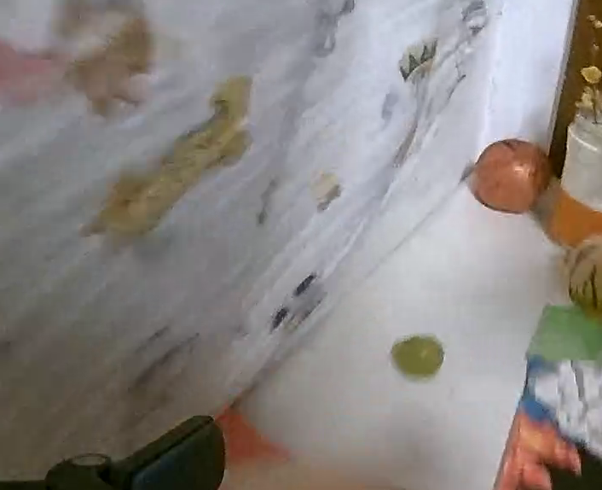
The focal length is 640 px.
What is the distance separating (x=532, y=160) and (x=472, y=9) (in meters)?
0.172

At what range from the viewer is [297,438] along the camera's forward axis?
0.997ft

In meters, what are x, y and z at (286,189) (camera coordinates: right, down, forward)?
(-0.006, -0.025, 0.280)

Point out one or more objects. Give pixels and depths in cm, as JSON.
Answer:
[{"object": "patterned cloth", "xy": [79, 61], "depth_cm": 14.6}, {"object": "reddish apple-like fruit", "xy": [512, 175], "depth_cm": 49.5}, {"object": "small green grape", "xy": [418, 357], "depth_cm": 34.4}, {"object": "striped yellowish round fruit", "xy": [601, 277], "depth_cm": 38.9}]

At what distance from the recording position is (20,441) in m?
0.163

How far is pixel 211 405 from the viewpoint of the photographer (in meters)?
0.260

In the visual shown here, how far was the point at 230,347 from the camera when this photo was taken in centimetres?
26.8

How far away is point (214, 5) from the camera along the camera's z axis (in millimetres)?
180

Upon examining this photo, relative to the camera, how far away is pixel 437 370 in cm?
34.9

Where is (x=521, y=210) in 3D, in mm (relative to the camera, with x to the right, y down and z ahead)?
(185, -30, 512)

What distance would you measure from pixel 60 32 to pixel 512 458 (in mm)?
272

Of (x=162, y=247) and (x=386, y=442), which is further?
(x=386, y=442)

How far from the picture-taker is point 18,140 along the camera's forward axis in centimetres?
13.8

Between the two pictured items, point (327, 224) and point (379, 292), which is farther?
point (379, 292)

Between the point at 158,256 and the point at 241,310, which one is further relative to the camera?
the point at 241,310

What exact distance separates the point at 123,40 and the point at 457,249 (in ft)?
1.161

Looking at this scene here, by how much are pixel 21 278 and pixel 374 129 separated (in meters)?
0.199

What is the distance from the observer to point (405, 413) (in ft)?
1.057
